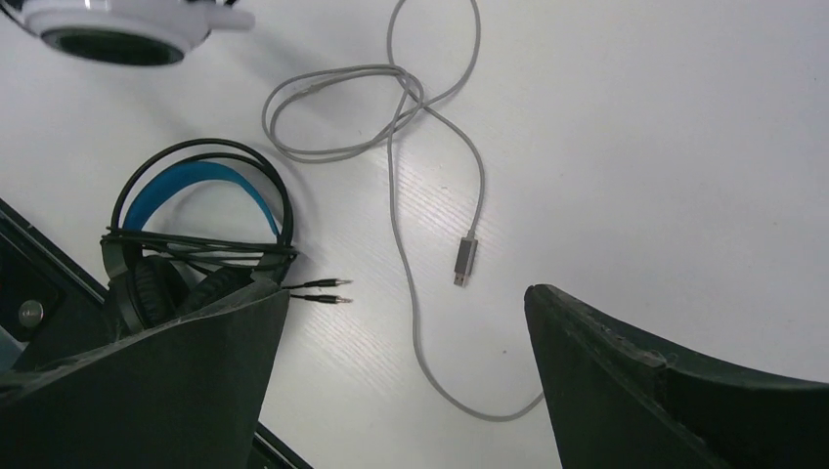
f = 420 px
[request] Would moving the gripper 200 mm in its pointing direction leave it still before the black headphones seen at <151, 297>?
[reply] no
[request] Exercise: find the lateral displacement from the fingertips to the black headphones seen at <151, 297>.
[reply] left by 224 mm
